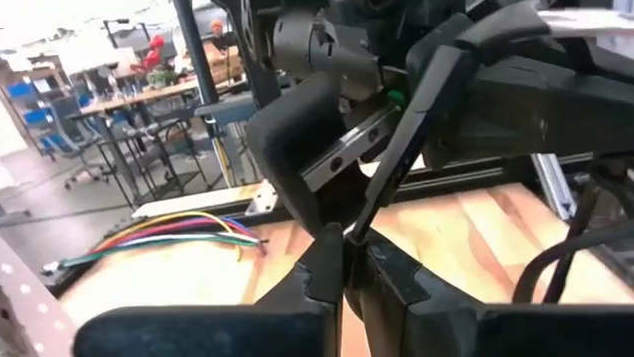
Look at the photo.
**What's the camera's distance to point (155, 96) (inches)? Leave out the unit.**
102.1

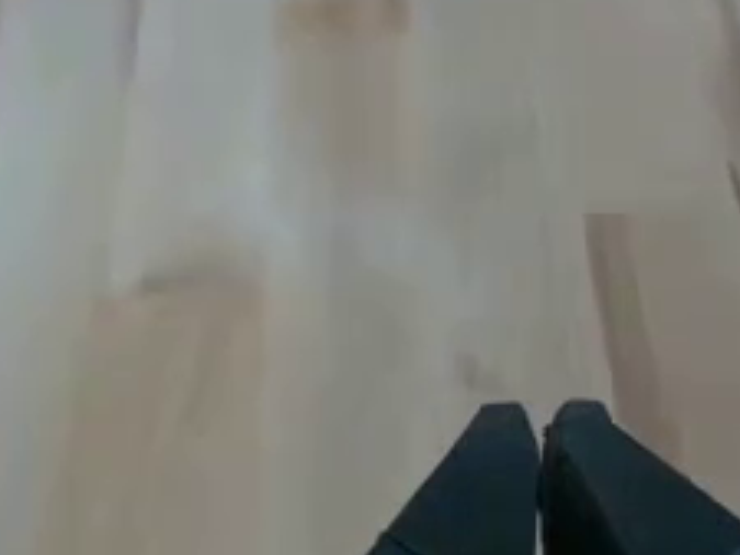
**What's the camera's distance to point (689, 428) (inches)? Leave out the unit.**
10.0

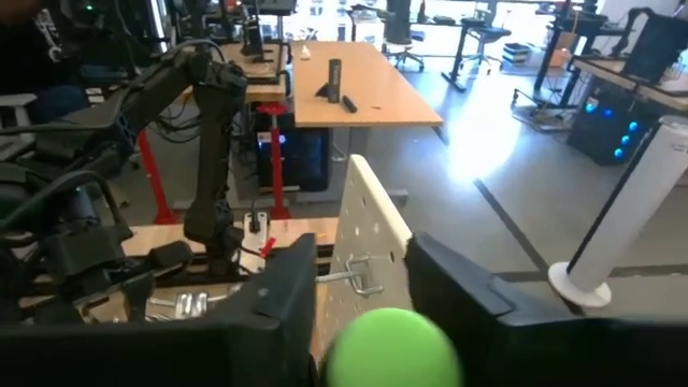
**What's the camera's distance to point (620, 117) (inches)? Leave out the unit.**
105.9

